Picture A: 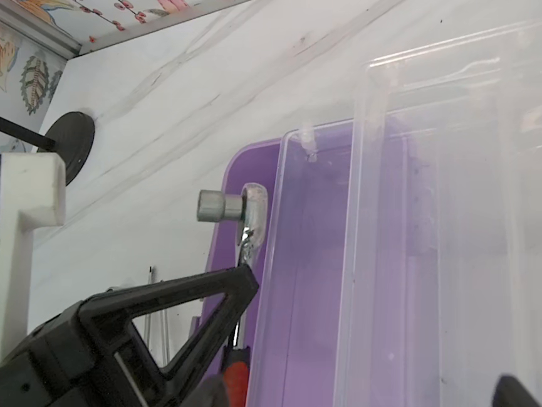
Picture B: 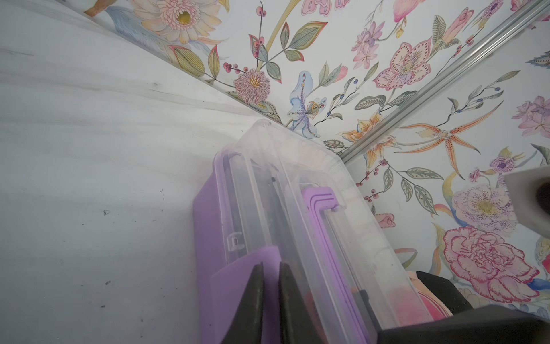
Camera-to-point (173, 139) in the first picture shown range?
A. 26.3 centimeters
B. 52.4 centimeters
B

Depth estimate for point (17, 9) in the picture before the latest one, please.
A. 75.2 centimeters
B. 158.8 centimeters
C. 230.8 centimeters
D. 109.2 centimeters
A

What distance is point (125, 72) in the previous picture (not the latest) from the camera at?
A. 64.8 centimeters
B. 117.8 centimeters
A

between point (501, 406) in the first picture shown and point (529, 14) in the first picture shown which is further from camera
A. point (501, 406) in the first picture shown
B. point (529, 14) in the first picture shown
B

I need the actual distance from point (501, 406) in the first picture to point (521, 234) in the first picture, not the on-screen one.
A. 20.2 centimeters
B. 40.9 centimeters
A

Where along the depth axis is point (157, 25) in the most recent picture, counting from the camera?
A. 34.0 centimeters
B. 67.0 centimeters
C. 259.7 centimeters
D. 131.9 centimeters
A

